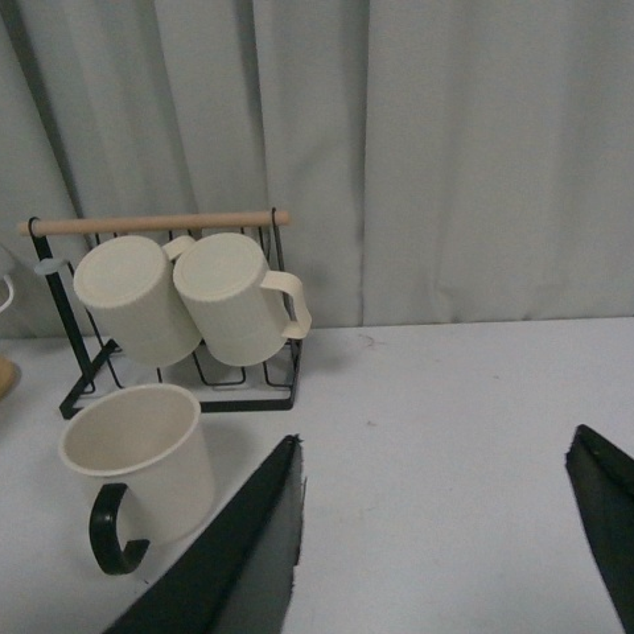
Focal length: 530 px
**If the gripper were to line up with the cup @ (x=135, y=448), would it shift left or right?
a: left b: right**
a

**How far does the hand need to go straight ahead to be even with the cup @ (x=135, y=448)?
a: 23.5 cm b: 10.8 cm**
a

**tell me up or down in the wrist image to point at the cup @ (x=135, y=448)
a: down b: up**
a

